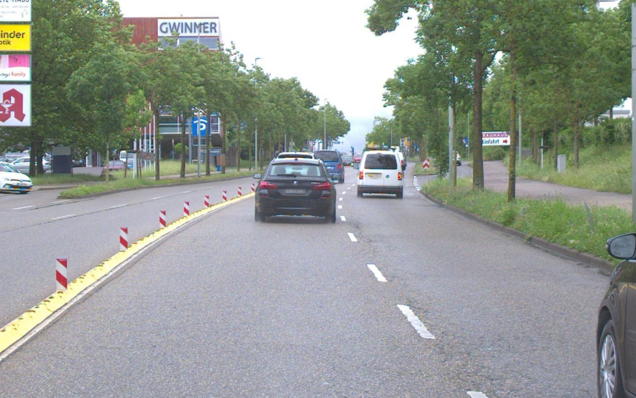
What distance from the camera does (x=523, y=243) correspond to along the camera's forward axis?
29188 mm

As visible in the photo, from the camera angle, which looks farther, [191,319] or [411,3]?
[411,3]

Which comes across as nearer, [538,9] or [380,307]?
[380,307]

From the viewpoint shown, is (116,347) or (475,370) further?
(116,347)

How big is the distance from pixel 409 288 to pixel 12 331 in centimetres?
634

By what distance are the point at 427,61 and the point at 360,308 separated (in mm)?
54089

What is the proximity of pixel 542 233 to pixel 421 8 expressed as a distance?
1880 cm

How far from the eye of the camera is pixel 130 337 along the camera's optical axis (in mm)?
13324

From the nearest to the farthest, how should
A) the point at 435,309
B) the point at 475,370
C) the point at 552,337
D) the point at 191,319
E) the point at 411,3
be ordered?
the point at 475,370 < the point at 552,337 < the point at 191,319 < the point at 435,309 < the point at 411,3

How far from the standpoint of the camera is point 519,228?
1311 inches

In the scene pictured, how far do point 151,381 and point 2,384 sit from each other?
100cm

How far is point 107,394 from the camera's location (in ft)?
32.6

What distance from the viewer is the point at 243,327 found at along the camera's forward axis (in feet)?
46.1

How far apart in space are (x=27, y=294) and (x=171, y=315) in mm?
2280

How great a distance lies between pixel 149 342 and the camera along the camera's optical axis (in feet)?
41.8

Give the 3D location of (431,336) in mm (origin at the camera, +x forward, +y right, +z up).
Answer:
(13737, 989, -1181)

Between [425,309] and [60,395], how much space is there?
672 cm

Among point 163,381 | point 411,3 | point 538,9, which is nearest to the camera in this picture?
point 163,381

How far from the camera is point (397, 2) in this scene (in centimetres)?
4883

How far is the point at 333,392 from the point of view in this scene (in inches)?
403

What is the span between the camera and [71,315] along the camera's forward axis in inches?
587

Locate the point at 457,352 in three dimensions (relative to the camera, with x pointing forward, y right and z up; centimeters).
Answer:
(1249, 110, -121)

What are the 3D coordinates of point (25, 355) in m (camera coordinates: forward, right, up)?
(11.96, -2.23, -1.18)
